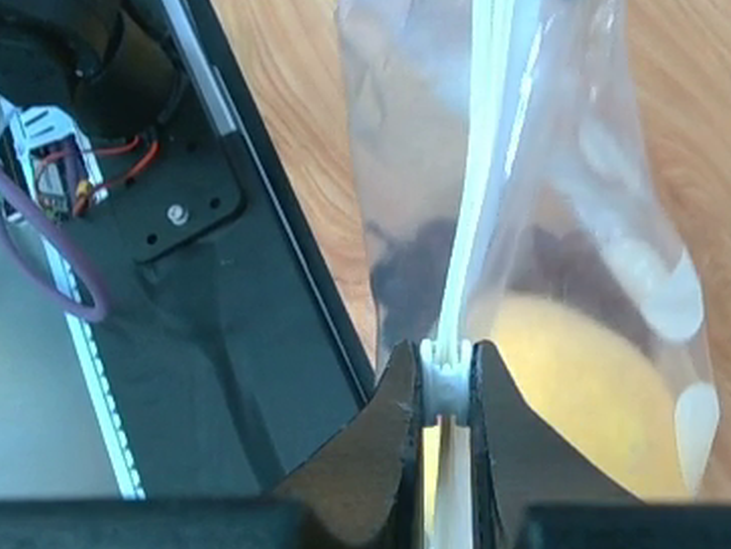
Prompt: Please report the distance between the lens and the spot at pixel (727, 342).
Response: 34.0cm

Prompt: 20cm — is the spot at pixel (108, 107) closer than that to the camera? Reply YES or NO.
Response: NO

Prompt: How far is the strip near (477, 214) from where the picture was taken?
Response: 13.4cm

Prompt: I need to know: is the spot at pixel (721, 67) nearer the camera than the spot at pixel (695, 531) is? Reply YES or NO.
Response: NO

